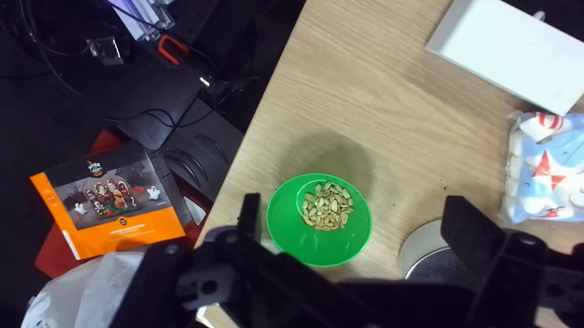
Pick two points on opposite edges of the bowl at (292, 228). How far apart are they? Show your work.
Actual size ≈ 15.8 cm
Edges: (274, 192), (364, 246)
Size in pixels = √((364 − 274)² + (246 − 192)²) = 105 px
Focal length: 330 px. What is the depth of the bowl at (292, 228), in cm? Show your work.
Distance from the camera = focal length × actual size / size in pixels = 330 × 15.8 / 105 = 49.7 cm
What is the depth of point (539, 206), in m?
0.44
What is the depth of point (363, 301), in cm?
8.3
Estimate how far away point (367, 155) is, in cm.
52.0
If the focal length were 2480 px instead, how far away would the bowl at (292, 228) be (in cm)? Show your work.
Distance from the camera = focal length × actual size / size in pixels = 2480 × 15.8 / 105 = 373.2 cm
